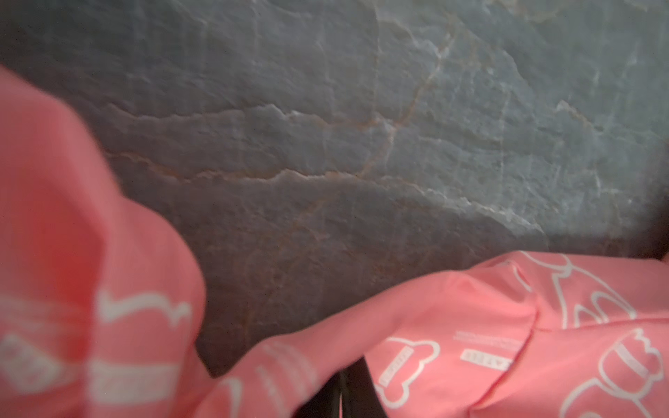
- How much farther than the spot at pixel (167, 217) is the spot at pixel (456, 101) from the camera? Use cm.
- 2.2 centimeters
- Could you estimate how far the spot at pixel (503, 391) is from the camera? Use cm.
- 10.5 centimeters
- Tell me which of the spot at pixel (324, 177) and the spot at pixel (605, 207) sits nearer to the lens.
- the spot at pixel (324, 177)
- What's the camera depth reading for the spot at pixel (393, 266)? Use cm.
- 10.2 centimeters
